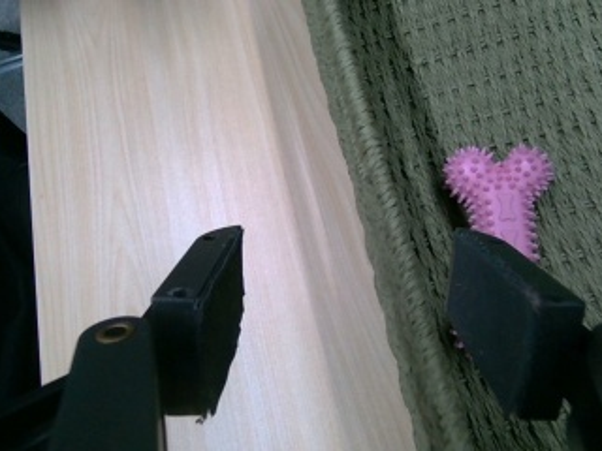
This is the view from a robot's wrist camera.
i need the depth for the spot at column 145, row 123 31.2 centimeters.
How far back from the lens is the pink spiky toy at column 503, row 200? It's roughly 21.8 centimeters from the lens.
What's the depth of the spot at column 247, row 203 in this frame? Estimated at 28.0 centimeters.
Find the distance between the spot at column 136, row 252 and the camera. It's 28.5 centimeters away.
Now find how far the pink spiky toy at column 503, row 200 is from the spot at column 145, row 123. The distance is about 25.4 centimeters.
